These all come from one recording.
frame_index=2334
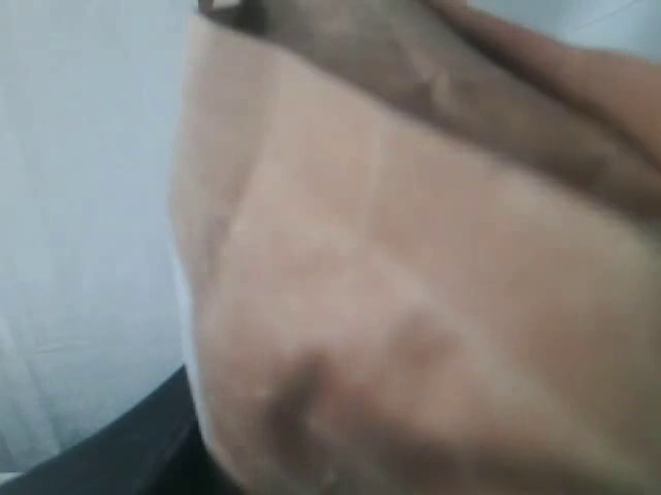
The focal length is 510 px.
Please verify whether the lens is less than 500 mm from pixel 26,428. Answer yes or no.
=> no
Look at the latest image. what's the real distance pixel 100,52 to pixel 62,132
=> About 92 mm, straight-line.
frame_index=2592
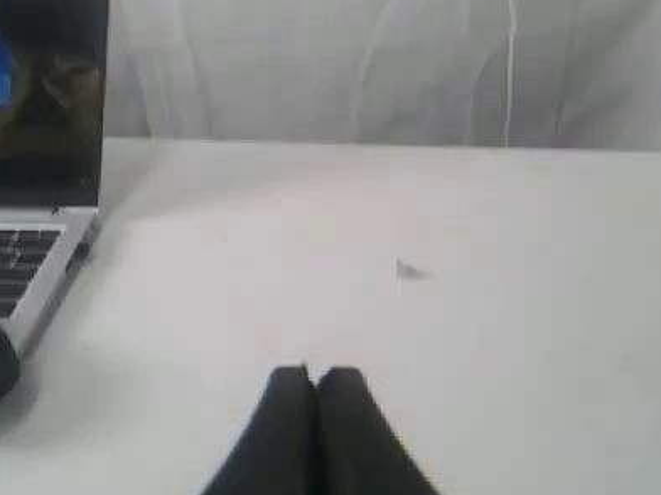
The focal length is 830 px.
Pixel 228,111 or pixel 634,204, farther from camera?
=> Looks like pixel 228,111.
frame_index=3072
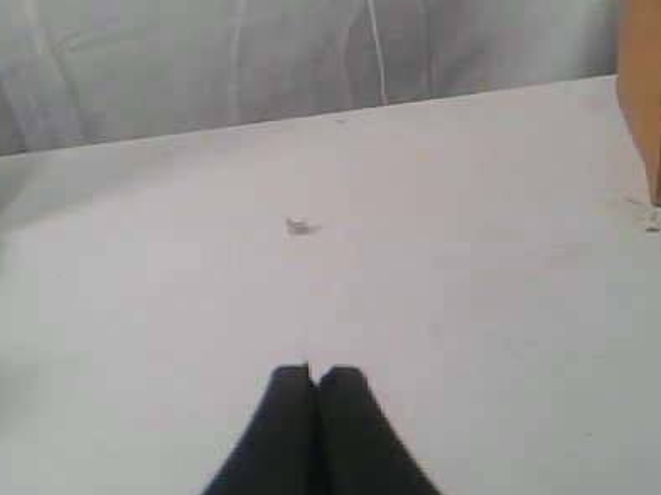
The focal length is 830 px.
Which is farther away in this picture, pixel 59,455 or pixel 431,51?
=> Looks like pixel 431,51.
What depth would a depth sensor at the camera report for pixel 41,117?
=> Roughly 849 mm from the viewpoint.
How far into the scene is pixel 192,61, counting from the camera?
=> Its depth is about 815 mm.
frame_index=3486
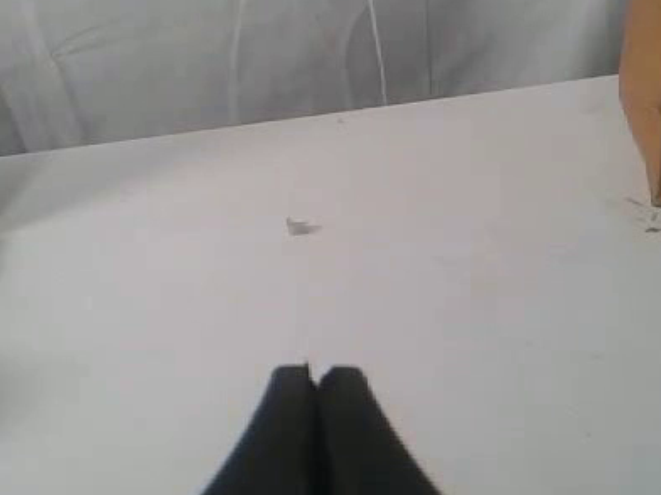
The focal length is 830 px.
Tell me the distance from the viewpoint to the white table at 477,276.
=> The camera is 526 mm from the white table at 477,276.
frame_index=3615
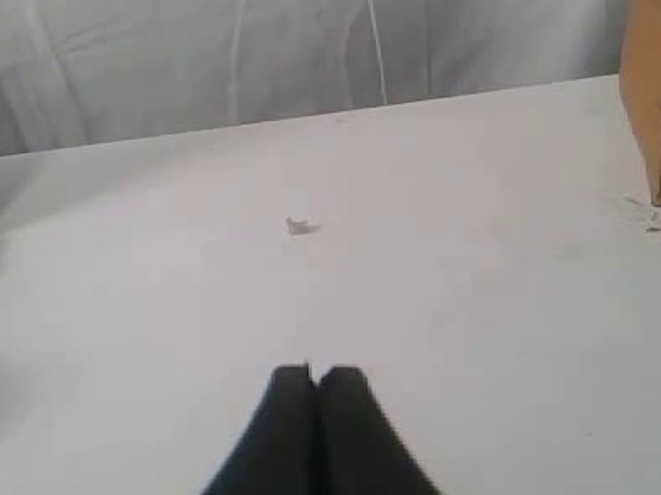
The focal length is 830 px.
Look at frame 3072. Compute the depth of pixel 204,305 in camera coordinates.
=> About 531 mm from the camera.
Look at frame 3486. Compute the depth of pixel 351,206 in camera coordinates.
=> It's about 615 mm away.
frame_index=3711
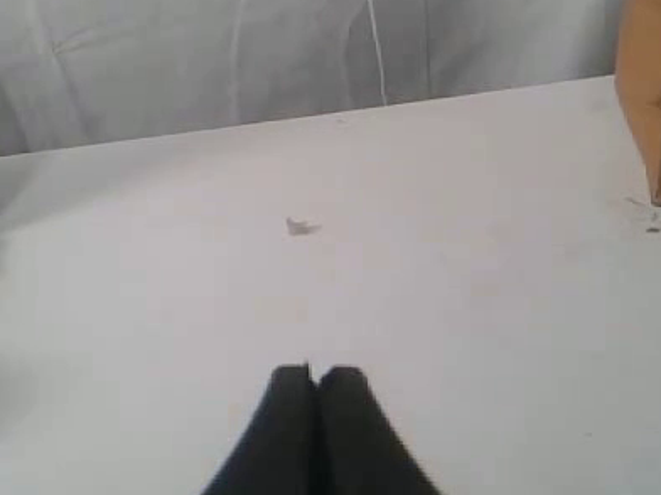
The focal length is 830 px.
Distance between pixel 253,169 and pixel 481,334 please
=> roughly 276 mm
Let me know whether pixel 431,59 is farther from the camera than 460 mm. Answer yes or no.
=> yes
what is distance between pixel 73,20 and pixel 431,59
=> 352 mm
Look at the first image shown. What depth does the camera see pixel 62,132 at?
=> About 514 mm from the camera.
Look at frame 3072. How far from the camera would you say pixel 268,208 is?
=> 626 mm from the camera.
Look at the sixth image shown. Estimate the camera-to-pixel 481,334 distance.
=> About 479 mm from the camera.
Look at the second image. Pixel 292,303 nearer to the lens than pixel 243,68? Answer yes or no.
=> yes
